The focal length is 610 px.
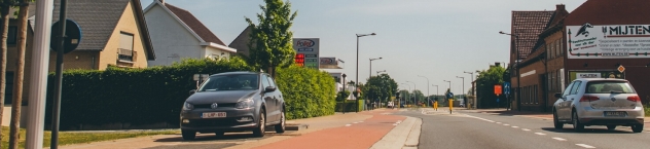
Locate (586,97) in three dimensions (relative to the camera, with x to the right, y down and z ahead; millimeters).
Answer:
(6108, 526, 13800)

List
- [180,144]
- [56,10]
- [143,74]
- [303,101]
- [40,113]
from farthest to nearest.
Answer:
1. [56,10]
2. [303,101]
3. [143,74]
4. [180,144]
5. [40,113]

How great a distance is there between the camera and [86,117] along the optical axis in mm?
23658

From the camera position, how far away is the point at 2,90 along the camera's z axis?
22.0 ft

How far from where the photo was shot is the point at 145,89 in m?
22.7

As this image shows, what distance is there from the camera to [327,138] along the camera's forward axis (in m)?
12.0

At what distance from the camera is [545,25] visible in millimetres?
56786

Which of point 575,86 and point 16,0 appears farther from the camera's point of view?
point 575,86

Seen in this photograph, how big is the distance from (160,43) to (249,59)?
28585mm

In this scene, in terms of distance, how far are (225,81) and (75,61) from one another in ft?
73.6

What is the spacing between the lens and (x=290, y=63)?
739 inches

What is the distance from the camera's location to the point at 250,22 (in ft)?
60.8

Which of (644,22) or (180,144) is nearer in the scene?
(180,144)

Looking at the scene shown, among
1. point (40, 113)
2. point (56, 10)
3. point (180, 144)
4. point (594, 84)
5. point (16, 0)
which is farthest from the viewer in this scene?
point (56, 10)

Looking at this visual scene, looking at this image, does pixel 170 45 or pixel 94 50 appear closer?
pixel 94 50

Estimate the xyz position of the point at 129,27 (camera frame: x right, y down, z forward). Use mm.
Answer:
(-11207, -2706, 36016)

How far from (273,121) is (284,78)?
12821 mm

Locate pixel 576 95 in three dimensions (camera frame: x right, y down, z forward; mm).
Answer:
(6075, 495, 14304)

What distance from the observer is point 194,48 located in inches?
1740

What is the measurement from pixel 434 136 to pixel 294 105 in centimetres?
1487

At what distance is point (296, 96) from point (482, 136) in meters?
15.8

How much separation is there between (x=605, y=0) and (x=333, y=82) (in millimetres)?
18144

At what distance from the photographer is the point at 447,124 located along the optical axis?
783 inches
